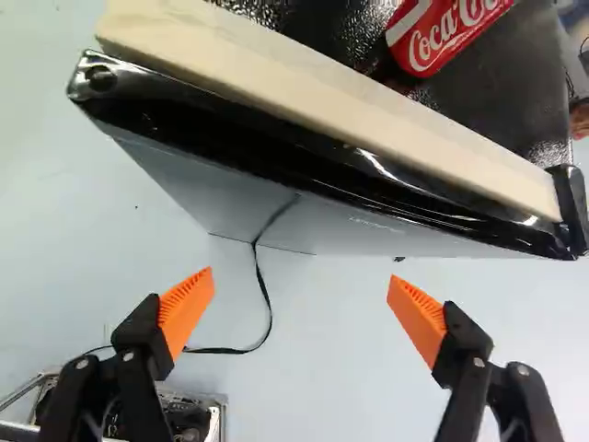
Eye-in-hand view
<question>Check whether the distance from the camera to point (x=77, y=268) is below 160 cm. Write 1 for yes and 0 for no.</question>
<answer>1</answer>
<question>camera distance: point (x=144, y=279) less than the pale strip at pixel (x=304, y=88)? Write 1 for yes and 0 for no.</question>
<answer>0</answer>
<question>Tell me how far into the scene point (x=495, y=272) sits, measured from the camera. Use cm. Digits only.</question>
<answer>137.1</answer>
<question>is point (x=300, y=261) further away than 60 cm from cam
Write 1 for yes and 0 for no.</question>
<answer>1</answer>
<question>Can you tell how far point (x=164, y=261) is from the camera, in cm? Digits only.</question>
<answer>76.0</answer>
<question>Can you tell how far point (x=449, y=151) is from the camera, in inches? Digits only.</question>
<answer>8.3</answer>
